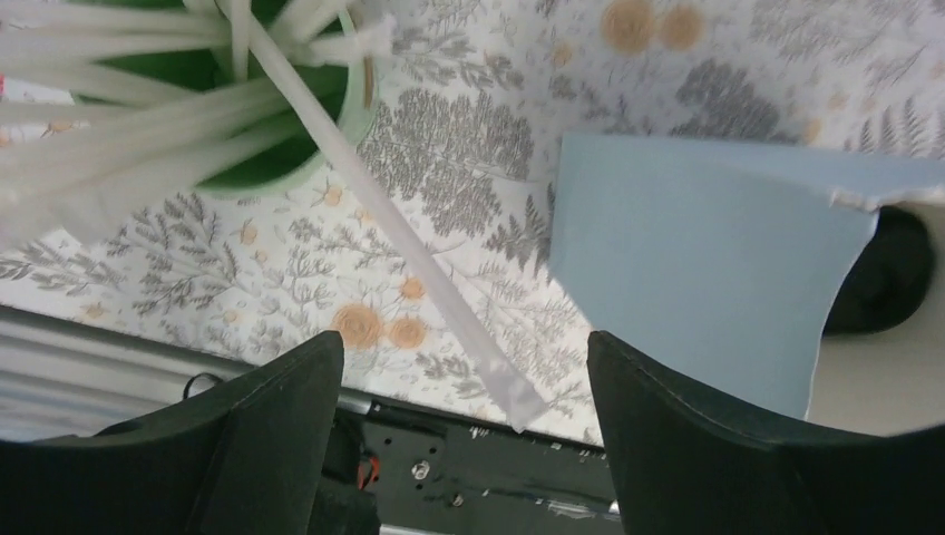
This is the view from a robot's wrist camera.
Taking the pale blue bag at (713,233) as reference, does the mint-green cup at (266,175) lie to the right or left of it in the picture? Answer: left
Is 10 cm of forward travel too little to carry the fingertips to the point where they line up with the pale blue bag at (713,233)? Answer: no
